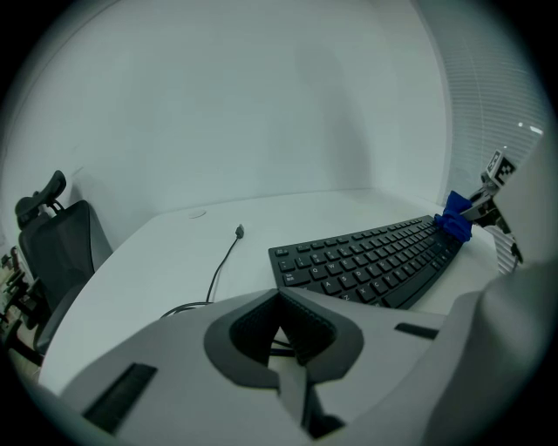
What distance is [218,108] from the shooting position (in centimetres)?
27.3

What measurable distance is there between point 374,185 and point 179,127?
75.9 centimetres

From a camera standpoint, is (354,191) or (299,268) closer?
(299,268)

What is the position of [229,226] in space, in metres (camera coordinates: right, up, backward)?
(-0.103, -0.007, -0.254)

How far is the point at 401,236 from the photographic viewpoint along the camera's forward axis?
0.520 feet

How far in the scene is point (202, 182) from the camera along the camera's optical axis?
34.2cm

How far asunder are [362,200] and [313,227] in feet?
0.74

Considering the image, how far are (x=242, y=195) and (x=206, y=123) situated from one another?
237 mm

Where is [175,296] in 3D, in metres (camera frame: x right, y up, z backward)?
(-0.126, -0.088, -0.120)

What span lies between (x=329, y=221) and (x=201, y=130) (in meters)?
0.41

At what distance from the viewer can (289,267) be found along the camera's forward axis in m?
0.14

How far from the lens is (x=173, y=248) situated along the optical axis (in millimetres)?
195

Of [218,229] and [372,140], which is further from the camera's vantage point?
[372,140]

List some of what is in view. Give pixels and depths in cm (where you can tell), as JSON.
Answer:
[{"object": "keyboard", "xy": [366, 261], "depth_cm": 13.3}, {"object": "cloth", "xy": [455, 217]}]

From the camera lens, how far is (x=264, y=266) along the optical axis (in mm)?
174

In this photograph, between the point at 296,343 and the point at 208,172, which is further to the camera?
the point at 208,172

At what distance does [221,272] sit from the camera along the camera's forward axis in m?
0.16

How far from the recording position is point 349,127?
1.299 ft
